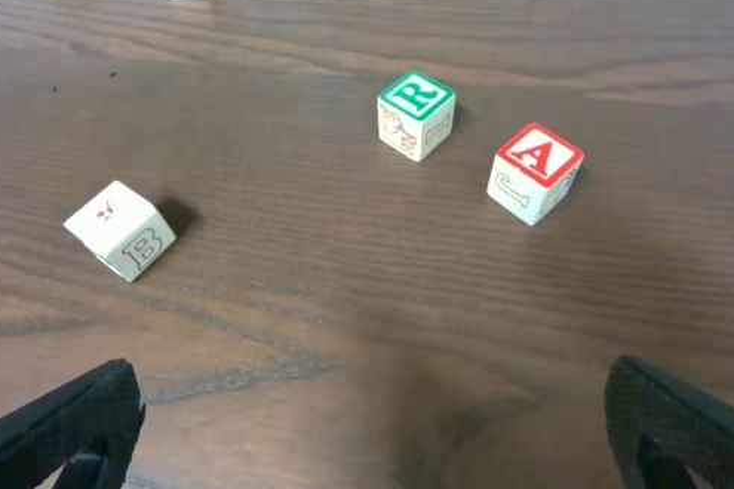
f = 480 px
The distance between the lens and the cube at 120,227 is twenty-one centimetres.
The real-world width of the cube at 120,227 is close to four centimetres.
